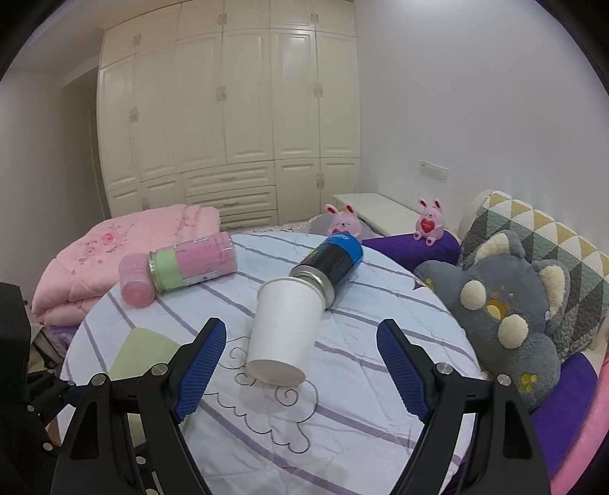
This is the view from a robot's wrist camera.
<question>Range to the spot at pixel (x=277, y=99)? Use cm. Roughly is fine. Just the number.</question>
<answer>157</answer>
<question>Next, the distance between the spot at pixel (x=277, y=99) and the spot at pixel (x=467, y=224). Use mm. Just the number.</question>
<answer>1657</answer>
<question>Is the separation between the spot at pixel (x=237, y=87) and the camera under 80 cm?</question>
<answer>No.</answer>
